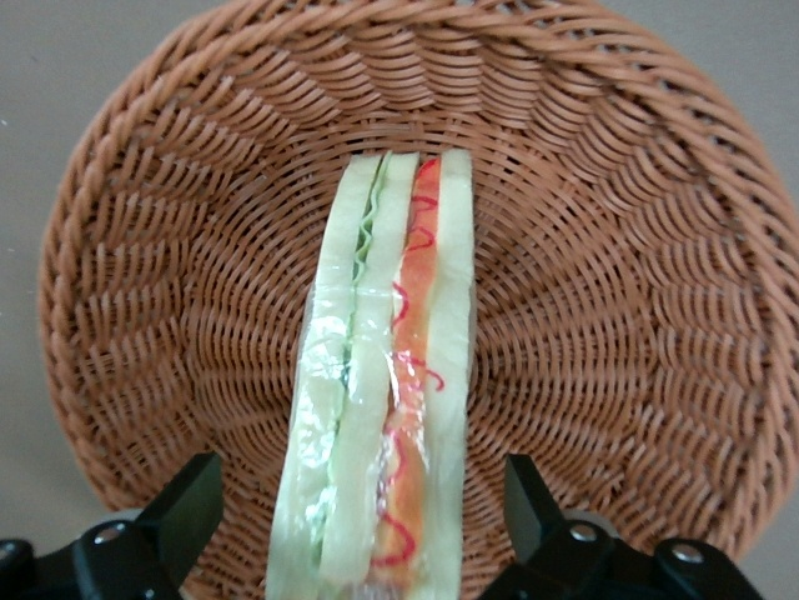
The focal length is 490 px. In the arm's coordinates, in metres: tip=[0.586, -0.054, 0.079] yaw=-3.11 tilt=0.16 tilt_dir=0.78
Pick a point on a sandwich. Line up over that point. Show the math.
Sandwich: pixel (381, 400)
Where the gripper would land: (367, 461)
Gap right in the picture ≈ 0.009 m
Gap up in the picture ≈ 0.034 m
Picture right, in the arm's axes = (cos(yaw), sin(yaw)) = (cos(-3.11), sin(-3.11)) = (-1.000, -0.032)
Picture up, in the arm's axes = (-sin(yaw), cos(yaw)) = (0.032, -1.000)
Move = gap right · picture right + gap up · picture up = 0.009 · (-1.000, -0.032) + 0.034 · (0.032, -1.000) = (-0.008, -0.034) m
Target = tip + move = (0.586, -0.054) + (-0.008, -0.034) = (0.578, -0.088) m
Distance to move = √((-0.008)² + (-0.034)²) = 0.035 m
Lined up already (within 0.02 m)? 0.035 ≥ 0.02, so no
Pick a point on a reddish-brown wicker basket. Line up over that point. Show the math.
Reddish-brown wicker basket: pixel (649, 314)
Where the gripper would land: (367, 461)
Gap right in the picture ≈ 0.111 m
Gap up in the picture ≈ 0.035 m
Picture right, in the arm's axes = (cos(yaw), sin(yaw)) = (cos(-3.11), sin(-3.11)) = (-1.000, -0.032)
Picture up, in the arm's axes = (-sin(yaw), cos(yaw)) = (0.032, -1.000)
Move = gap right · picture right + gap up · picture up = 0.111 · (-1.000, -0.032) + 0.035 · (0.032, -1.000) = (-0.110, -0.039) m
Target = tip + move = (0.586, -0.054) + (-0.110, -0.039) = (0.476, -0.093) m
Distance to move = √((-0.110)² + (-0.039)²) = 0.117 m
Lined up already (within 0.02 m)? 0.117 ≥ 0.02, so no
